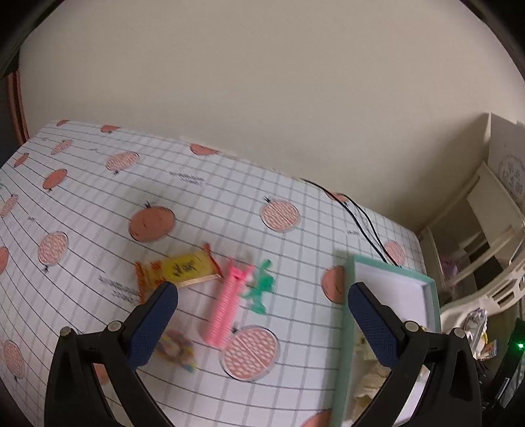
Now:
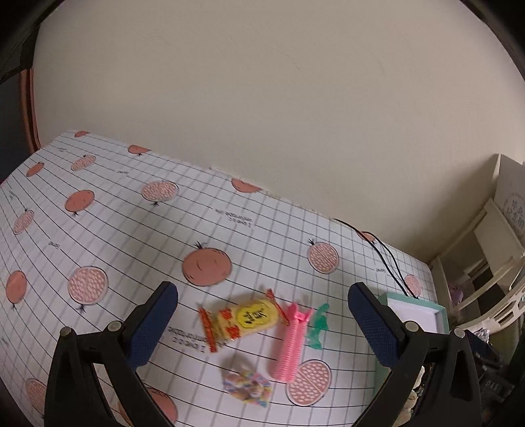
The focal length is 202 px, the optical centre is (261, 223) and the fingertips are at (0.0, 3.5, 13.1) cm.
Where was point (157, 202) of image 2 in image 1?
[118, 171]
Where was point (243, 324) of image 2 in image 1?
[170, 276]
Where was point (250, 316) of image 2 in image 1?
[178, 268]
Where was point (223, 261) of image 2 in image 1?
[167, 218]
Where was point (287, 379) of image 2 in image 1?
[217, 343]
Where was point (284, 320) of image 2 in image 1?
[219, 276]
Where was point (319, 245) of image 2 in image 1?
[277, 203]
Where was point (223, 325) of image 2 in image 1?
[152, 277]
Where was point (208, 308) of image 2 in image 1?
[143, 261]
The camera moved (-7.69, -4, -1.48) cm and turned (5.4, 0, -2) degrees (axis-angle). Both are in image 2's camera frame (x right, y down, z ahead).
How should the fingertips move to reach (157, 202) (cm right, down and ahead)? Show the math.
Same point in image 1: (118, 171)
Lens distortion: too large to triangulate
Estimated depth ≈ 30.8 cm
Right of the camera ≈ -17.5 cm
Down from the camera ≈ -3.6 cm
From the fingertips = (right, down, depth) − fingertips = (-17.5, -3.6, 30.8) − (0.0, 3.5, 13.1) = (-17.5, -7.1, 17.7) cm
Between the fingers? no
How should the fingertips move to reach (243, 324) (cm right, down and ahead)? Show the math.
Same point in image 1: (170, 276)
Lens distortion: too large to triangulate
Estimated depth ≈ 20.0 cm
Right of the camera ≈ -2.0 cm
Down from the camera ≈ 11.0 cm
From the fingertips = (right, down, depth) − fingertips = (-2.0, 11.0, 20.0) − (0.0, 3.5, 13.1) = (-2.0, 7.5, 6.9) cm
Between the fingers? no
